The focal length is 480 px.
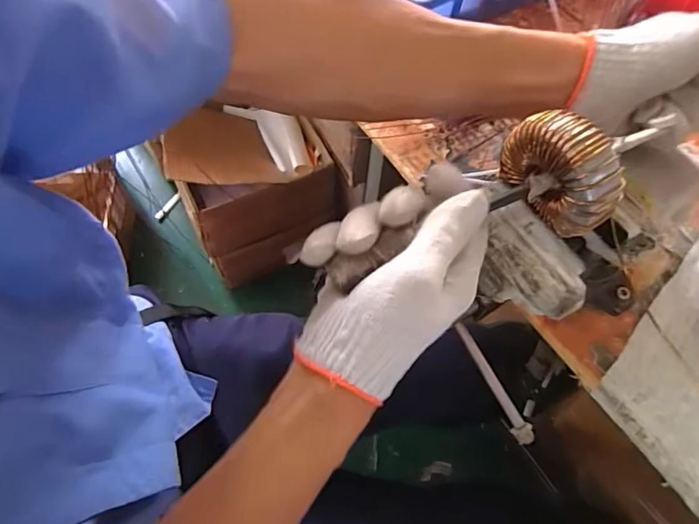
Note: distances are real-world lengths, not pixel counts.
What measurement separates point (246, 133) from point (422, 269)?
3.062ft

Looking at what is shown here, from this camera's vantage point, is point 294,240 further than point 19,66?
Yes

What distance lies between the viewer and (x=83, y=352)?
0.363 metres

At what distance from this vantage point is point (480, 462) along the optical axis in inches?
39.76

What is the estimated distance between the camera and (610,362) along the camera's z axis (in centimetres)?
41.0

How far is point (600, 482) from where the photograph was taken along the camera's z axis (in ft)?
2.894

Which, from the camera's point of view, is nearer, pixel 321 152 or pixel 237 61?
pixel 237 61

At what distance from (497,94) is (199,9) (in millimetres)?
200

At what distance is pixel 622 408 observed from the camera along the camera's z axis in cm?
39.3

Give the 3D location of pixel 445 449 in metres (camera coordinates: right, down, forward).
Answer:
(0.207, 0.405, 1.049)

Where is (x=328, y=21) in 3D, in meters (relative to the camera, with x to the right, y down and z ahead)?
(-0.013, -0.149, 0.301)

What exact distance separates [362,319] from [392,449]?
3.007 ft

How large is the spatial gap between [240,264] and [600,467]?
0.858 metres

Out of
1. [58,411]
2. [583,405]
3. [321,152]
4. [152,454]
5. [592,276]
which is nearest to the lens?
[58,411]

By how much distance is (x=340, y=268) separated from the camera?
30.0 centimetres

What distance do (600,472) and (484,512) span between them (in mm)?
234

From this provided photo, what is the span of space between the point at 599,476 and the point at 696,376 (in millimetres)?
591

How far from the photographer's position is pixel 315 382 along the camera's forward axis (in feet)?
0.923

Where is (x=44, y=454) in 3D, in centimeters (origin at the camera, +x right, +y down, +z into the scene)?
(-18.8, 11.9, 29.9)

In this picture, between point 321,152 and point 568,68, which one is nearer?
point 568,68

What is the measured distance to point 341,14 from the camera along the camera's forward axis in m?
0.300

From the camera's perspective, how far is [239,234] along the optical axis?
42.58 inches

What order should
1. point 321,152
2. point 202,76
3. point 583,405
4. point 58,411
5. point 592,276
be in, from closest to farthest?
1. point 202,76
2. point 58,411
3. point 592,276
4. point 583,405
5. point 321,152
